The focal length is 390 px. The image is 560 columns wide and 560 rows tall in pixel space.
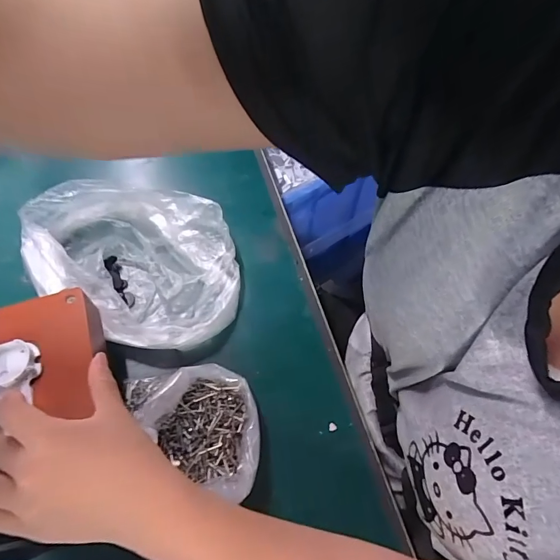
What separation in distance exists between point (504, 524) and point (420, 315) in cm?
12.1

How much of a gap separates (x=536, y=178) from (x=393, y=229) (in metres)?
0.089

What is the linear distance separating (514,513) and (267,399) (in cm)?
20.3

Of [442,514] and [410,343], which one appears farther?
[410,343]

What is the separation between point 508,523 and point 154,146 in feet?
0.878

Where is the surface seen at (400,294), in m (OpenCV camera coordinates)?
(0.082, 0.010, 0.268)

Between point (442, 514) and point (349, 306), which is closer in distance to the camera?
point (442, 514)

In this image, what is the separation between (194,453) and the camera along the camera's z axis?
12.50 inches

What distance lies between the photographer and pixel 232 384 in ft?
1.142

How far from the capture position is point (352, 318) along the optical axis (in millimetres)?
549

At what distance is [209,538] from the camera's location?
0.753ft

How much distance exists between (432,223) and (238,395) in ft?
0.706

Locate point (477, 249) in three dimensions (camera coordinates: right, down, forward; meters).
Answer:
(0.112, -0.017, 0.223)

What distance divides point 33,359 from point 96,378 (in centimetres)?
5.6

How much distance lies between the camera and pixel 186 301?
1.303 ft

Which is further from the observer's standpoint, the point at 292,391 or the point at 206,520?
the point at 292,391

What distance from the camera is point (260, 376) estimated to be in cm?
36.7

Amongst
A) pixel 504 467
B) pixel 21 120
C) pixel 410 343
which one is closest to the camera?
pixel 21 120

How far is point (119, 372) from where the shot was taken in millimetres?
362

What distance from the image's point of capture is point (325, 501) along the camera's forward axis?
309mm

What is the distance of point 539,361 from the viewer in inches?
7.49

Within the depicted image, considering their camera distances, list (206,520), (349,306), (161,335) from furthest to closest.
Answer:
(349,306)
(161,335)
(206,520)

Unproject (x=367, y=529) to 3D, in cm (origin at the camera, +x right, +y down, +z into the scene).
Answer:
(6.6, 18.8, 29.7)
